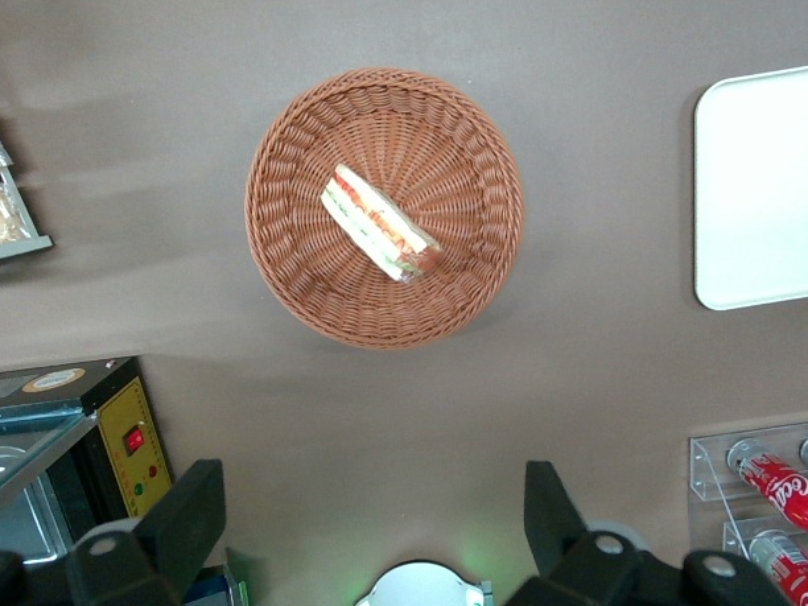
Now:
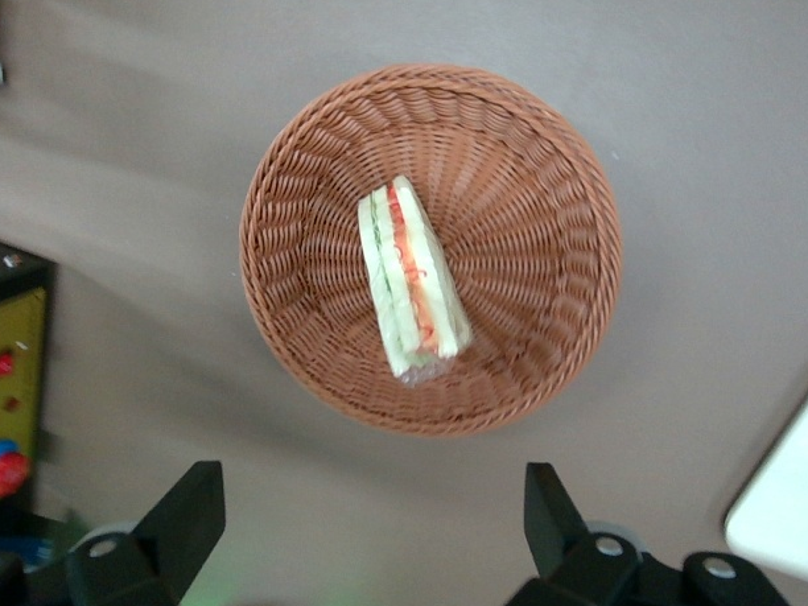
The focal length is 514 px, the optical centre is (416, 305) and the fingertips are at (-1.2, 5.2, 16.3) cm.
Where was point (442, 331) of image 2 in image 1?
[410, 237]
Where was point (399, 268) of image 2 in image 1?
[366, 218]
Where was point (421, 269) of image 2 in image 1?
[379, 210]
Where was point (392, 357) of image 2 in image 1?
[387, 268]
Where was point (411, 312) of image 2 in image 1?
[385, 238]
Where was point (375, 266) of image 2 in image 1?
[350, 226]
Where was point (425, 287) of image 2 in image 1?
[386, 218]
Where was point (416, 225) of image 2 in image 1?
[363, 187]
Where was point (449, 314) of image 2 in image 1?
[411, 228]
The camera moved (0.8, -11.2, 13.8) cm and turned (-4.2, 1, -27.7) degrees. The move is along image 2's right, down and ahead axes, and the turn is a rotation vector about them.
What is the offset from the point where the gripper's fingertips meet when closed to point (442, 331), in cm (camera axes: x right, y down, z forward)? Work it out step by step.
Same point in image 1: (410, 237)
Lens distortion: small
Without the rotation = (410, 237) rotated by (4.2, -1, 27.7) degrees = (443, 203)
Shift in y = 203 − 331 = -128 px
Pixels from centre = 203 − 305 = -102 px
Depth = (focal length × move down − pixels from centre × move ahead) ÷ shift = (514 × (-11.2) − (-102) × 13.8) ÷ (-128) = (-5756.8 − (-1407.6)) ÷ (-128) = -4349.2 ÷ (-128) = 34.0 cm
Right of the camera = (x − centre x) × depth ÷ focal length = (442 − 416) × 34.0 ÷ 514 = 1.7 cm
Down from the camera = (y − centre y) × depth ÷ focal length = (331 − 305) × 34.0 ÷ 514 = 1.7 cm
From the fingertips = (right, down, depth) − fingertips = (1.7, 1.7, 34.0) − (-1.2, 5.2, 16.3) = (2.9, -3.5, 17.7) cm
Would the fingertips close on that exact spot? no
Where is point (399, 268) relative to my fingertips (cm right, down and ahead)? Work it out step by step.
Same point in image 1: (366, 218)
Lens distortion: small
Without the rotation = (366, 218) rotated by (4.2, -1, 27.7) degrees = (412, 164)
Shift in y = 164 − 268 = -104 px
Pixels from centre = 164 − 305 = -141 px
Depth = (focal length × move down − pixels from centre × move ahead) ÷ shift = (514 × (-11.2) − (-141) × 13.8) ÷ (-104) = (-5756.8 − (-1945.8)) ÷ (-104) = -3811 ÷ (-104) = 36.6 cm
Right of the camera = (x − centre x) × depth ÷ focal length = (399 − 416) × 36.6 ÷ 514 = -1.2 cm
Down from the camera = (y − centre y) × depth ÷ focal length = (268 − 305) × 36.6 ÷ 514 = -2.6 cm
From the fingertips = (right, down, depth) − fingertips = (-1.2, -2.6, 36.6) − (-1.2, 5.2, 16.3) = (0.0, -7.8, 20.3) cm
Would the fingertips close on that exact spot? no
